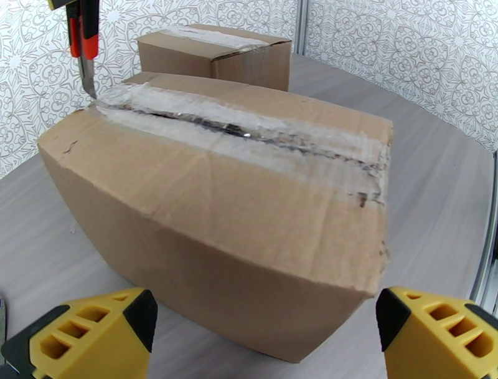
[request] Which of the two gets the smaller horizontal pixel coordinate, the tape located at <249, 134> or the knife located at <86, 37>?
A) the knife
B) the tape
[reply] A
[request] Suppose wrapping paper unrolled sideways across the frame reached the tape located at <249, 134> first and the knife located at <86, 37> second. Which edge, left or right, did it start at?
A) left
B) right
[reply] B
